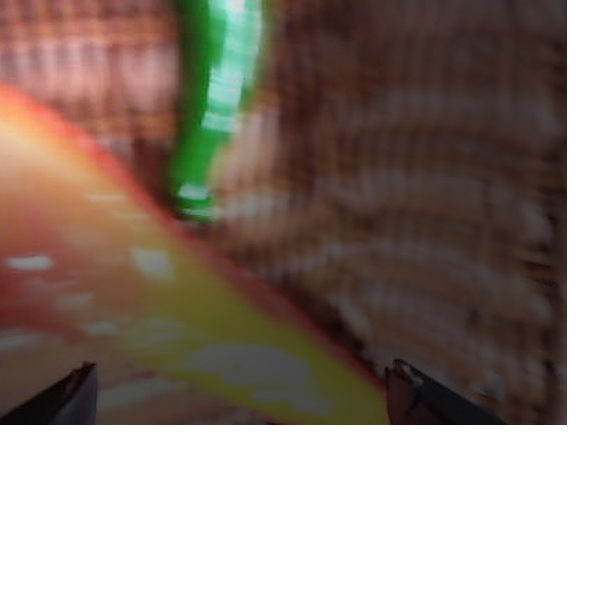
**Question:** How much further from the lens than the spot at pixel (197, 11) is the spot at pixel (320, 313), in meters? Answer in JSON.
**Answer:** {"answer_m": 0.058}

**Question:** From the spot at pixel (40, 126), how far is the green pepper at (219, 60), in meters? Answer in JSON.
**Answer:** {"answer_m": 0.037}

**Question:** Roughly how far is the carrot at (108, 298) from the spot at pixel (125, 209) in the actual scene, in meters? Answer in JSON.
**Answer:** {"answer_m": 0.018}

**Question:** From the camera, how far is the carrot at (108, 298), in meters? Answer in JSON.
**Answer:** {"answer_m": 0.120}

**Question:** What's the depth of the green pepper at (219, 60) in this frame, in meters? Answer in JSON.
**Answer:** {"answer_m": 0.127}

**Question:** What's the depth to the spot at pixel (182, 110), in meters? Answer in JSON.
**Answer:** {"answer_m": 0.138}

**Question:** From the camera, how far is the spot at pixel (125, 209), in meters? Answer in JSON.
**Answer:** {"answer_m": 0.119}

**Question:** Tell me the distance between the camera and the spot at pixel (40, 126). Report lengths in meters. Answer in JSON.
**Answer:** {"answer_m": 0.112}

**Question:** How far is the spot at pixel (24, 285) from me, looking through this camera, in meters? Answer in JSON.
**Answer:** {"answer_m": 0.113}

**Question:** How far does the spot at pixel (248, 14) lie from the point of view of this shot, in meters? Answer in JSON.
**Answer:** {"answer_m": 0.127}

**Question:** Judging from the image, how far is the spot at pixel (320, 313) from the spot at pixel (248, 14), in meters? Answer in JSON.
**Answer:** {"answer_m": 0.091}

